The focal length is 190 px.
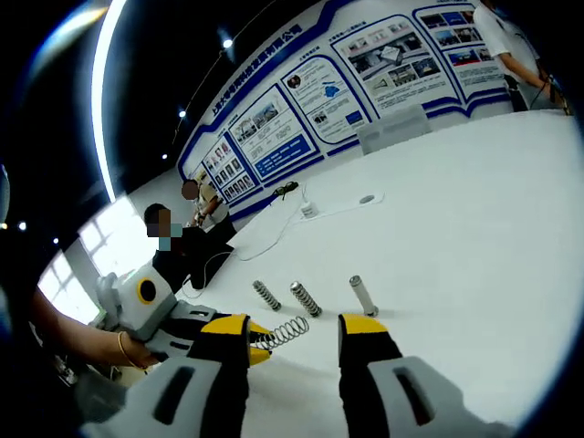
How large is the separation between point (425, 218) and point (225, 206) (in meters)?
2.636

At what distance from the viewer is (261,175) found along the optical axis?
9.816ft

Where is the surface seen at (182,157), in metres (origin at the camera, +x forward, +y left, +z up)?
(3.816, 2.718, 1.639)

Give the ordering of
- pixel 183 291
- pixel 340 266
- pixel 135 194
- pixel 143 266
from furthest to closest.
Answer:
1. pixel 135 194
2. pixel 183 291
3. pixel 340 266
4. pixel 143 266

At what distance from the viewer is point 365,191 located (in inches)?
19.83

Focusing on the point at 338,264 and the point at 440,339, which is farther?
the point at 338,264

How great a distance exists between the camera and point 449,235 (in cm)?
20.0

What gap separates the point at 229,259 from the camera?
0.649 metres

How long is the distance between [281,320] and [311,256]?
147 millimetres

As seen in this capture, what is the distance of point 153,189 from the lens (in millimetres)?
3775

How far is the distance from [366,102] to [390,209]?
6.142ft

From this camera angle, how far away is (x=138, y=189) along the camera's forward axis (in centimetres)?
345.6

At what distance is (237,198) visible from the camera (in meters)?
3.650

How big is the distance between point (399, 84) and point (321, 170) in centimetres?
147.8

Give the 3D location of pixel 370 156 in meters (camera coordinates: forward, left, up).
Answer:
(0.867, -0.373, 0.347)

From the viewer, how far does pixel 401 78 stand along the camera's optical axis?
1.249 m

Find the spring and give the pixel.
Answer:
(285,331)

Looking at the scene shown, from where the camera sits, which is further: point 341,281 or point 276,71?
point 276,71

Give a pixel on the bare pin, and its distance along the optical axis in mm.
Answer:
[362, 294], 170 mm
